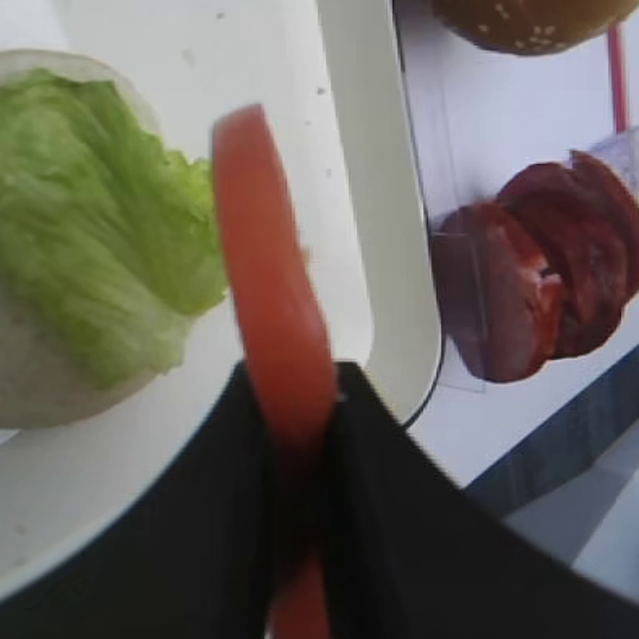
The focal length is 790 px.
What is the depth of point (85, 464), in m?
0.213
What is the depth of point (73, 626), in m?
0.056
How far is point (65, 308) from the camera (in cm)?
18.2
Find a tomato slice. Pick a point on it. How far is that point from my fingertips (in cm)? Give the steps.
Where the fingertips would meet: pixel (300, 418), depth ≈ 12.1 cm
Tomato slice: pixel (283, 328), depth ≈ 9.8 cm
Ahead = object depth - fingertip depth = 9.8 - 12.1 = -2.3 cm
Right of the fingertips ≈ -0.2 cm
Down from the fingertips ≈ -1.6 cm
Total distance = √(ahead² + right² + down²) = √((-2.3)² + (-0.2)² + (-1.6)²) = 2.8 cm
